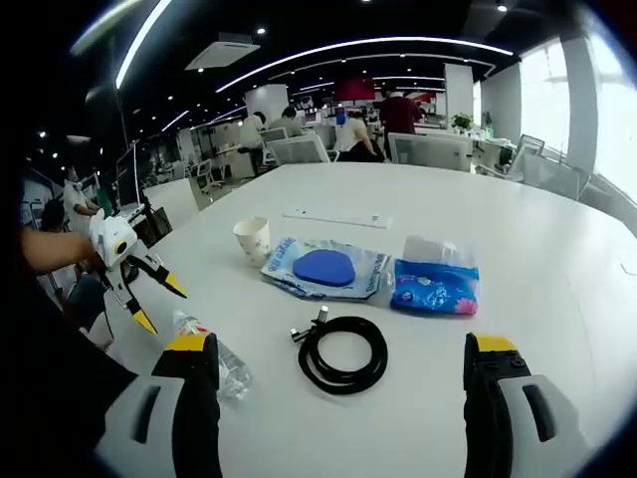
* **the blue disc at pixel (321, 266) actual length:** 4.4 in
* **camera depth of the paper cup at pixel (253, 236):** 14.5 in
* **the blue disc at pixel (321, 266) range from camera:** 14.8 in
